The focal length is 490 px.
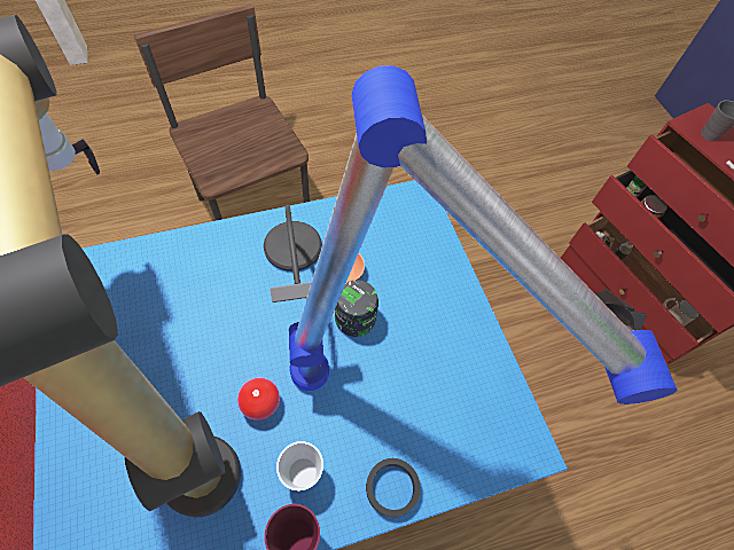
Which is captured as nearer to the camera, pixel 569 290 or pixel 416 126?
pixel 416 126

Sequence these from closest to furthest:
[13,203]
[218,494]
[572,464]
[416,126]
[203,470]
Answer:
[416,126] → [13,203] → [203,470] → [218,494] → [572,464]

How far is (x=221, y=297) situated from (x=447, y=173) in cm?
76.3

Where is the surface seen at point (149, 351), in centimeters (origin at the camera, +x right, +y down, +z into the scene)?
(-44.4, 15.6, 100.8)

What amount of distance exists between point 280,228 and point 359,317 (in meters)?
0.327

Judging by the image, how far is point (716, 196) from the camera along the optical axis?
4.910 ft

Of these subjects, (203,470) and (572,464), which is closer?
(203,470)

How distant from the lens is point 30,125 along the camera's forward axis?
1.813 ft

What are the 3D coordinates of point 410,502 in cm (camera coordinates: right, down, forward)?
(7.6, 40.1, 87.0)

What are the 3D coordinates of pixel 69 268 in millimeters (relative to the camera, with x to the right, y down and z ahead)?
(-237, -5, 394)

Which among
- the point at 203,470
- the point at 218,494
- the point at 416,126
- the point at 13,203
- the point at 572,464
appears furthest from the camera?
the point at 572,464

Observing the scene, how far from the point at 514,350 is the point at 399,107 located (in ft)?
5.953

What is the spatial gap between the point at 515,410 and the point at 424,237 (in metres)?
0.442

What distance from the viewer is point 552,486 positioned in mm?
1799

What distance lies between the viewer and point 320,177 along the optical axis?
2.473 metres

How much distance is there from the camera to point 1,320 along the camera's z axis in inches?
14.73

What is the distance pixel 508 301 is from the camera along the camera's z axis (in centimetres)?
217.3

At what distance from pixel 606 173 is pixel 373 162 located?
252.3cm

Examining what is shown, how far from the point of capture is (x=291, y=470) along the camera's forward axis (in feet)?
2.969

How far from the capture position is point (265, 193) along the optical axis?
2404 mm

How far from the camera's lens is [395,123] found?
1.320 ft

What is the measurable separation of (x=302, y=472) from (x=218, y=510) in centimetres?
15.5

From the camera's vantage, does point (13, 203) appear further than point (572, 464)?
No
